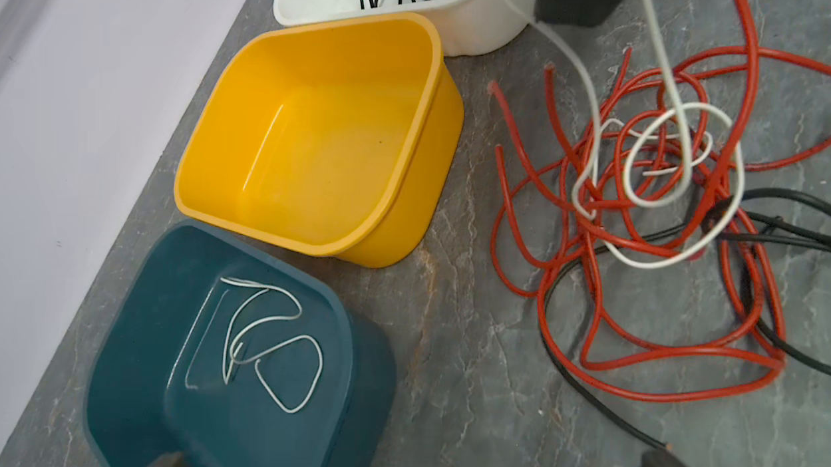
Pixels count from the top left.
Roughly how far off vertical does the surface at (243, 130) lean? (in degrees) 11
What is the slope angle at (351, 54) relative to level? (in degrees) 84
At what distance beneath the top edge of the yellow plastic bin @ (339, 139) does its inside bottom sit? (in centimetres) 6.2
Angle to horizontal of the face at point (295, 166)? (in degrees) 2
